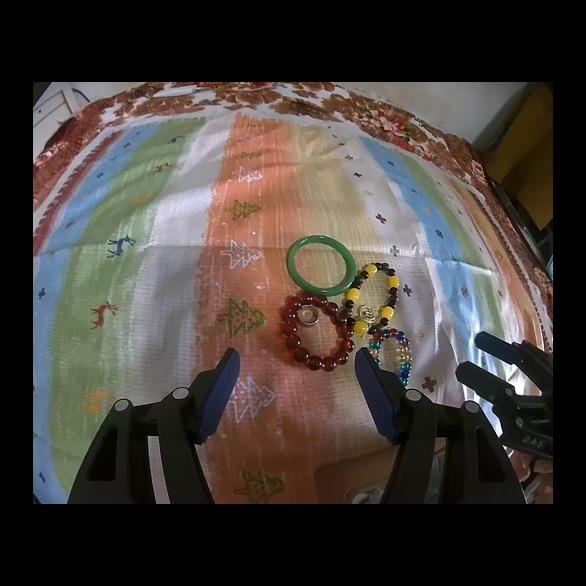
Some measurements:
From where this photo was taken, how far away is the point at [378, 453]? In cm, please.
15.1
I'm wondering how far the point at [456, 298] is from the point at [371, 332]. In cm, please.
18.0
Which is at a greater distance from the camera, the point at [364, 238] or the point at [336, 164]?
point at [336, 164]
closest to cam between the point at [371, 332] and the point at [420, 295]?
point at [371, 332]
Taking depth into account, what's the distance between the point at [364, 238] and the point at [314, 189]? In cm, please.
10.4
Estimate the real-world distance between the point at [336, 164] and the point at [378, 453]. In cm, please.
42.5
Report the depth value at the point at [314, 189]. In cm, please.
28.8
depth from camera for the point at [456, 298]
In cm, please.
26.2
